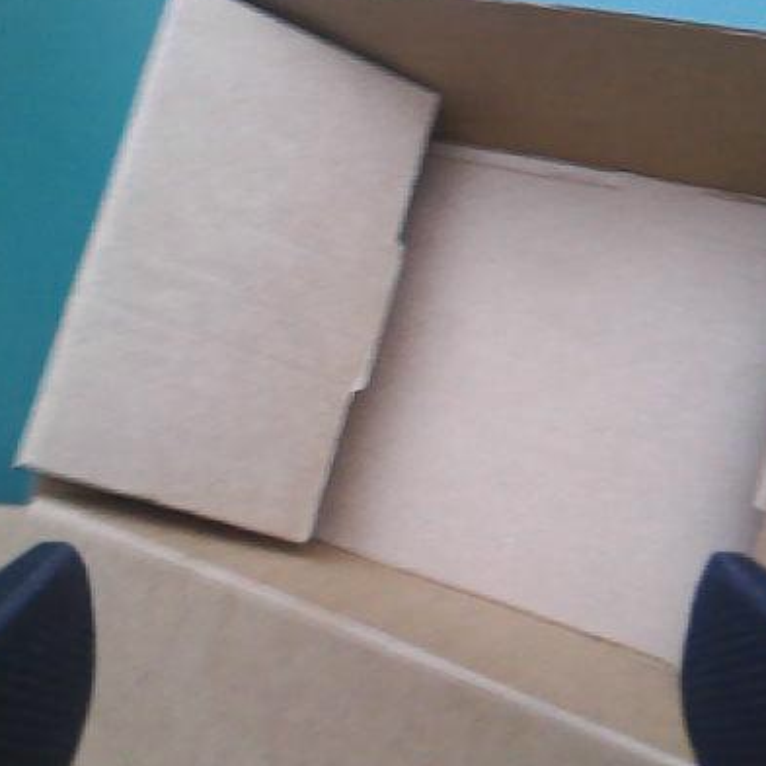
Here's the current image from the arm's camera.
Relative to the TCP, is the tray at column 579, row 449 off to the right?
Yes.
